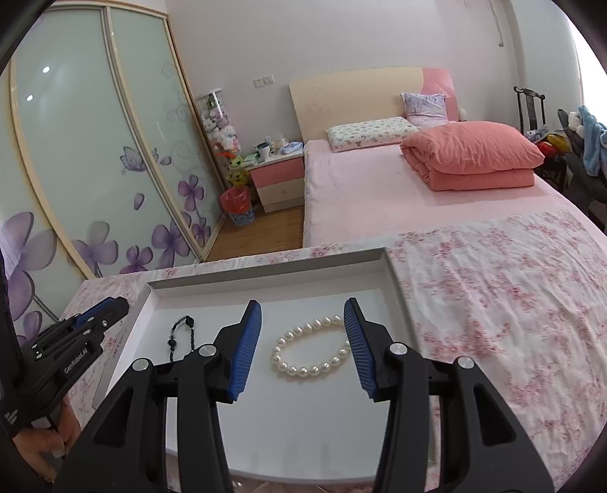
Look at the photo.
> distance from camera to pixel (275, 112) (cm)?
178.2 centimeters.
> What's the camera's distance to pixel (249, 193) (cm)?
192.8 centimeters.
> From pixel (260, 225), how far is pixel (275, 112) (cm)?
100.0 centimeters.
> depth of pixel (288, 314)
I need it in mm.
234 millimeters.
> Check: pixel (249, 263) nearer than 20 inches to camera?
Yes.
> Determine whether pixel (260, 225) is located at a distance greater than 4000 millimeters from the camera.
No.
